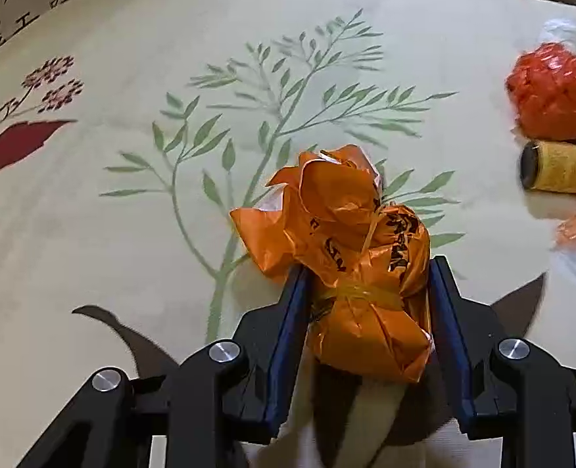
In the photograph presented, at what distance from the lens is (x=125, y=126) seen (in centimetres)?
23.4

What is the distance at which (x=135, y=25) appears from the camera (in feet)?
1.129

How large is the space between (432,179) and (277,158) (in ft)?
0.259

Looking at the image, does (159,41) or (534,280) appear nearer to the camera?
(534,280)

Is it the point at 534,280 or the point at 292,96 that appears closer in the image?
the point at 534,280

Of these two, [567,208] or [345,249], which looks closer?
[345,249]

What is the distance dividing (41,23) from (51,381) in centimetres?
48.4

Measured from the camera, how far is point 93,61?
0.999ft

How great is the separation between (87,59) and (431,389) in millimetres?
360

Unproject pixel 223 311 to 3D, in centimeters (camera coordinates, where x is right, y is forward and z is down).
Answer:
(-2.6, 15.5, 3.1)

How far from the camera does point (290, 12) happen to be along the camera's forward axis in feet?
1.070

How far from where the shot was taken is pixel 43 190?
0.206 meters

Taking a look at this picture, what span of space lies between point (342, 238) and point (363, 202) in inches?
0.47

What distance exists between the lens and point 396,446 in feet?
0.382

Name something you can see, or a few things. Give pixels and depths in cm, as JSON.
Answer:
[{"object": "tablecloth", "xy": [98, 193], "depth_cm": 20.0}, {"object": "orange plastic bag", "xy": [355, 252], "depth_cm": 11.4}]

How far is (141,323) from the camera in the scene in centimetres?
15.4

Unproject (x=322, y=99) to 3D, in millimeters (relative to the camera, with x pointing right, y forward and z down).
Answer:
(20, 235, -81)

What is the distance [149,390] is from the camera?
83mm
